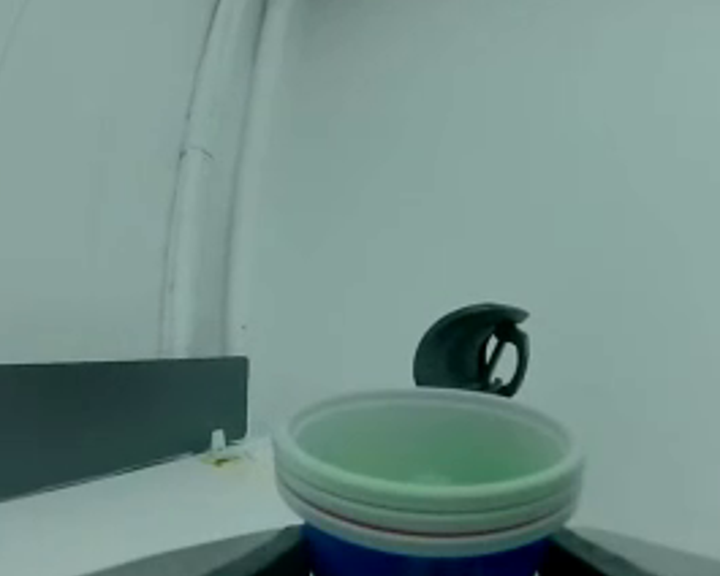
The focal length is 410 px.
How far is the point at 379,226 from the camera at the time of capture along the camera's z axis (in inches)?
51.33

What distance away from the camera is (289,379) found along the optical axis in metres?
1.399

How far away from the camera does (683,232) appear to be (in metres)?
0.884

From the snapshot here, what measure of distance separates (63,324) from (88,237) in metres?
0.204

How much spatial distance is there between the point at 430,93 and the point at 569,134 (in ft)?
1.535

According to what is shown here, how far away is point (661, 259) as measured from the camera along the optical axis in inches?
35.67

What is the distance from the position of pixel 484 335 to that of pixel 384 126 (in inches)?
37.01

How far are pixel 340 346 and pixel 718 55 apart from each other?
1493 millimetres

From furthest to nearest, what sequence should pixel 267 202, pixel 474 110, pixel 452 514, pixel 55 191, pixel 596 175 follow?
pixel 267 202
pixel 474 110
pixel 596 175
pixel 55 191
pixel 452 514

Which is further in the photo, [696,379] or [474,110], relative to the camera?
[474,110]

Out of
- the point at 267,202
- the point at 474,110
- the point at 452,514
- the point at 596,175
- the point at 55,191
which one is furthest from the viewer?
the point at 267,202

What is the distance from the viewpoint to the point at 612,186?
98.8 cm

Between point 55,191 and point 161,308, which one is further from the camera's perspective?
point 161,308

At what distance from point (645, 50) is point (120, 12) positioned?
1.449 meters

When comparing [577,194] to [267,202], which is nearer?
[577,194]

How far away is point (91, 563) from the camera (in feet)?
1.537

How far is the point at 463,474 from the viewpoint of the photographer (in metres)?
0.097

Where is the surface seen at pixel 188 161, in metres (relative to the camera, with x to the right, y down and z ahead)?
(-0.464, -0.343, 1.082)

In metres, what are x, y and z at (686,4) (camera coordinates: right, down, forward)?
(0.973, -0.939, 0.920)

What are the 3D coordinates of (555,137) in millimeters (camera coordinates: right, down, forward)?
(551, -451, 1076)

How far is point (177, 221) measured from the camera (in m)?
1.069

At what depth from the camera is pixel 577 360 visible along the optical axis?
0.984 meters

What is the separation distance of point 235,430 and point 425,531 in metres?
1.173
